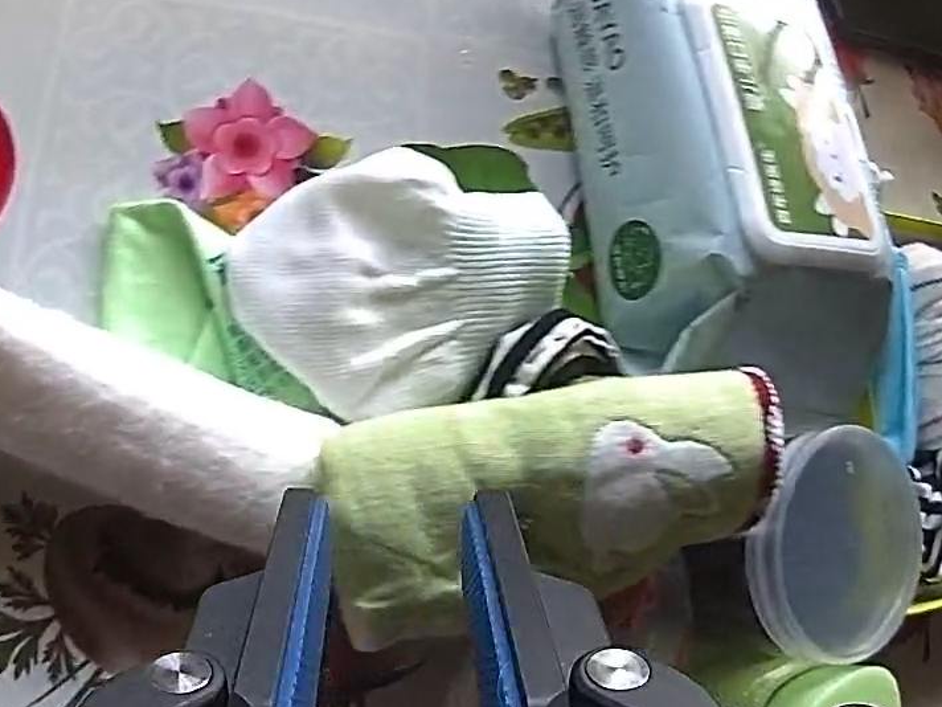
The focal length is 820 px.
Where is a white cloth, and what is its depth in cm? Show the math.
Position in the image: (381, 283)
Edge pixels: (292, 375), (472, 192)
Size in the image = √((472 - 292)² + (375 - 192)²) = 257 px
Real size ≈ 6.7 cm
Distance = focal length × real size / size in the image = 820 × 6.7 / 257 = 21.4 cm
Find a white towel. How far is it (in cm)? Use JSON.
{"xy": [117, 421], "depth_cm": 17.8}
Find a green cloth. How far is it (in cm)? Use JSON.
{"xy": [617, 474], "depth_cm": 17.9}
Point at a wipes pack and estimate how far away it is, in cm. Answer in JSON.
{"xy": [741, 241], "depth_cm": 21.3}
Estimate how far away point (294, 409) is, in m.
0.199
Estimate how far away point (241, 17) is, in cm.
25.6
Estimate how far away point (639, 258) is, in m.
0.237
